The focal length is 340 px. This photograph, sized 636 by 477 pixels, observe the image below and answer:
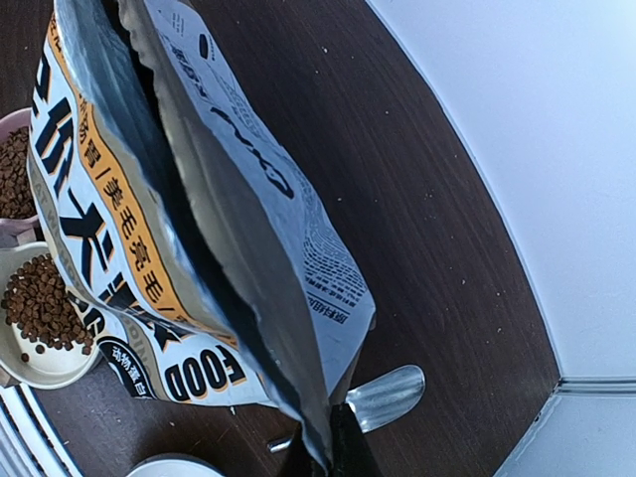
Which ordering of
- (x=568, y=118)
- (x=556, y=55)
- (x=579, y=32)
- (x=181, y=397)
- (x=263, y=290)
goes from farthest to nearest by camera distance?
(x=568, y=118), (x=556, y=55), (x=579, y=32), (x=181, y=397), (x=263, y=290)

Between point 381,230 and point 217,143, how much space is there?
14.71 inches

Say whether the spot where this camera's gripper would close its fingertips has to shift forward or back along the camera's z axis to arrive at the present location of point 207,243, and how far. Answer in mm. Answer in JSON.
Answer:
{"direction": "back", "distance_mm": 30}

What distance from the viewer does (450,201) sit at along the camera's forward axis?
498 millimetres

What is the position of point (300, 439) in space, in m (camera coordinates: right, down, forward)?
(-0.005, 0.048, 0.069)

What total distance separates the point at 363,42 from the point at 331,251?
47.9cm

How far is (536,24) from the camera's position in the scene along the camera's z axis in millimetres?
369

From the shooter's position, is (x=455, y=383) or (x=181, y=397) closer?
(x=181, y=397)

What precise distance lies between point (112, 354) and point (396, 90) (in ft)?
1.732

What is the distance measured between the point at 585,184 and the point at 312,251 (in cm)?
49.2

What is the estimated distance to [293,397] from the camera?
0.216 ft

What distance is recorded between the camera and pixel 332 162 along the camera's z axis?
0.425 m

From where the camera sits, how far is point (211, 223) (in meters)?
0.061

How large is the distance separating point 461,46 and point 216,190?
1.945ft

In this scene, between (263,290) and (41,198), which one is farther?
(41,198)

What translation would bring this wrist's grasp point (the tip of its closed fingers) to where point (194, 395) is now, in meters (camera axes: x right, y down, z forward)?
(-0.060, 0.017, 0.041)

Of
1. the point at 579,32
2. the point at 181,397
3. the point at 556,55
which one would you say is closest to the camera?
the point at 181,397

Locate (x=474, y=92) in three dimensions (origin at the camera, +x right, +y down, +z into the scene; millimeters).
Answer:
(264, -249, 511)

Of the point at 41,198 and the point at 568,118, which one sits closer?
the point at 41,198

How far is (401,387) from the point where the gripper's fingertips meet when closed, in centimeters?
25.9

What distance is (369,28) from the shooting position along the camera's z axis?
1.760 feet

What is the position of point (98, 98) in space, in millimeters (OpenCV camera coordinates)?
(-47, -29, 57)

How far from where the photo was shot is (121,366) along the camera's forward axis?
0.492 feet

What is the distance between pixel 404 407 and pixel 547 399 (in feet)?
1.378

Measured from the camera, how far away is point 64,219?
0.127m

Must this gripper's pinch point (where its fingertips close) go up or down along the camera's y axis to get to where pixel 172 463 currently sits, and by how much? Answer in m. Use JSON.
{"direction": "down", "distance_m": 0.136}

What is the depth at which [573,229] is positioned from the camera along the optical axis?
1.504ft
